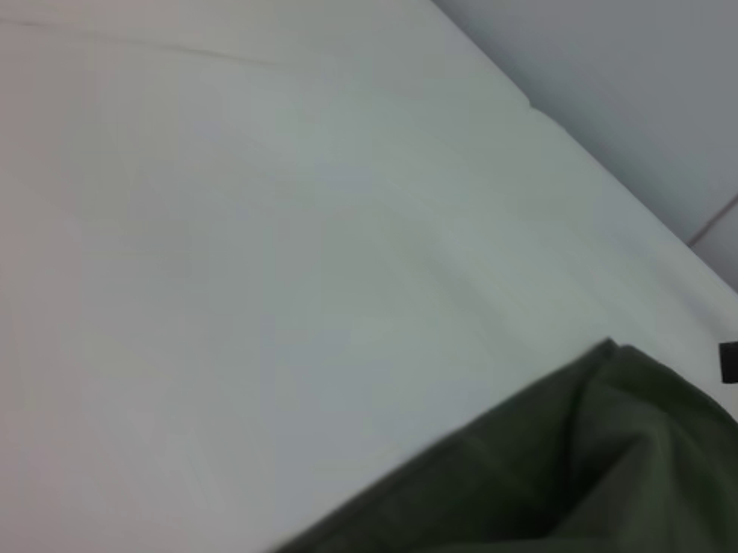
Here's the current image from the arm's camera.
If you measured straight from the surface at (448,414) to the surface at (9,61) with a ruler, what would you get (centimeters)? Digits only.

24.3

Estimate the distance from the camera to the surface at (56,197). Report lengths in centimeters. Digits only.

34.9

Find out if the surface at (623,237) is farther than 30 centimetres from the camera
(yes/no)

yes

